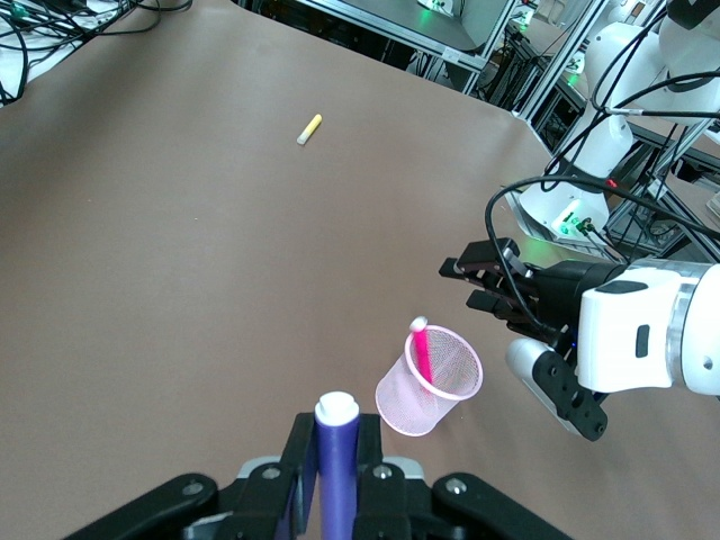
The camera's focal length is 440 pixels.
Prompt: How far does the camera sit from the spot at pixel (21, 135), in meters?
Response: 0.595 m

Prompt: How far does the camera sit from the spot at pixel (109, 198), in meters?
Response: 0.571 m

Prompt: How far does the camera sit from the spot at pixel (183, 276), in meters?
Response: 0.525 m

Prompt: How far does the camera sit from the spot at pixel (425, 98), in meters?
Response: 1.320 m

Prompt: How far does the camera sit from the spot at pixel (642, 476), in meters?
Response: 0.562 m

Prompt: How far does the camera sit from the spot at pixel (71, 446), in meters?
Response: 0.361 m

